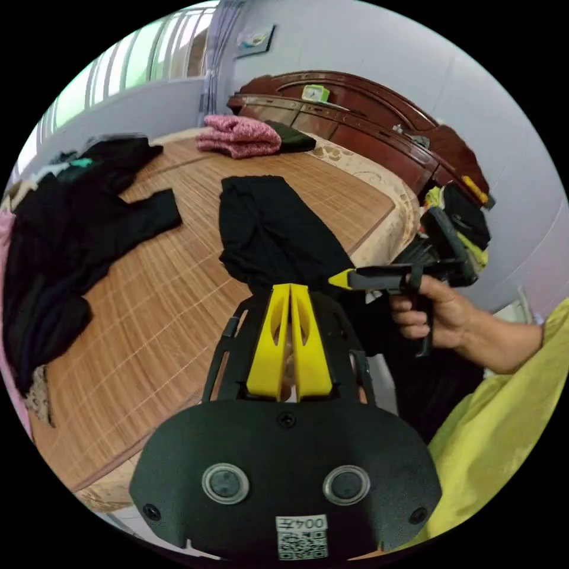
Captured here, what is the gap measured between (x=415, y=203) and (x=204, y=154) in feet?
4.05

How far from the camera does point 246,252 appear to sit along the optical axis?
0.33m

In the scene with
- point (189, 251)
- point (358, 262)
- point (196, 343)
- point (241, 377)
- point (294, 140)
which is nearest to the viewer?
point (241, 377)

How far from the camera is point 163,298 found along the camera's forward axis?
26.3 cm

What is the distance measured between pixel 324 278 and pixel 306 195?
1.247 ft

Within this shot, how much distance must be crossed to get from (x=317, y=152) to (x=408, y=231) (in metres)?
0.78

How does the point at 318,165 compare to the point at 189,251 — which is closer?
the point at 189,251

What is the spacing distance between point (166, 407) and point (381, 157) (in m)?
1.43

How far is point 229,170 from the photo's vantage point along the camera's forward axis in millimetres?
567

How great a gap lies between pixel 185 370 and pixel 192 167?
2.623 ft

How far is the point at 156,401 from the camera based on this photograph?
0.566ft

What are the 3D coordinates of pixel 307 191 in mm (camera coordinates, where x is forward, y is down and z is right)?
(563, -375, 79)

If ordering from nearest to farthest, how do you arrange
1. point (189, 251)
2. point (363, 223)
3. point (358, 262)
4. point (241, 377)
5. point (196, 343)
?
point (241, 377) → point (196, 343) → point (189, 251) → point (358, 262) → point (363, 223)

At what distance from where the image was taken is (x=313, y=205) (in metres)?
0.51

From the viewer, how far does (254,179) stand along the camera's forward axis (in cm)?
47.7

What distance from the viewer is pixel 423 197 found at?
762 millimetres

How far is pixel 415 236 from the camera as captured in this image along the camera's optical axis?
75.5 centimetres

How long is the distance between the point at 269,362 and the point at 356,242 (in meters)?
0.46

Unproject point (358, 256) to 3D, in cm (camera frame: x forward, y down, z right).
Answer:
(41.8, -9.1, 19.3)

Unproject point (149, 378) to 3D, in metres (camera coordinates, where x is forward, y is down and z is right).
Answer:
(0.187, 0.139, -0.218)

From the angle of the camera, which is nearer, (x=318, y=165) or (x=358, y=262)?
(x=358, y=262)

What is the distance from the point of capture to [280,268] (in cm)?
32.4

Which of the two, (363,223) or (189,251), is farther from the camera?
(363,223)
